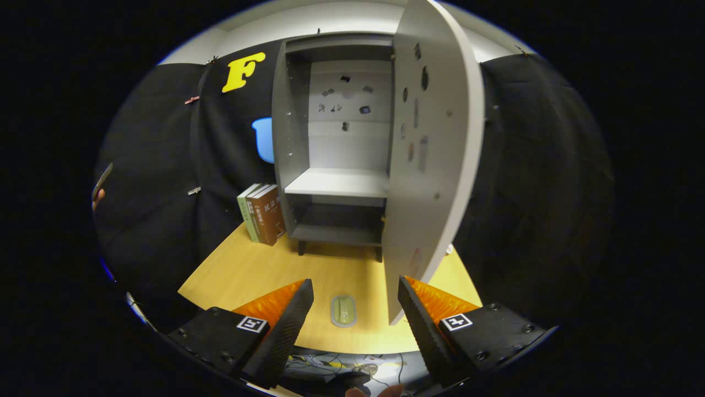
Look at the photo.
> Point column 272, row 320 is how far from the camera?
0.068 m
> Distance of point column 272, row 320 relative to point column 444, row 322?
0.085 m
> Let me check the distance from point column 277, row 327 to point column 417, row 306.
0.078 m
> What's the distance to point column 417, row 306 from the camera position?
0.085 m
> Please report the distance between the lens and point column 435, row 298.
0.090 m
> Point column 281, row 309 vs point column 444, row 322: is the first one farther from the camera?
Yes
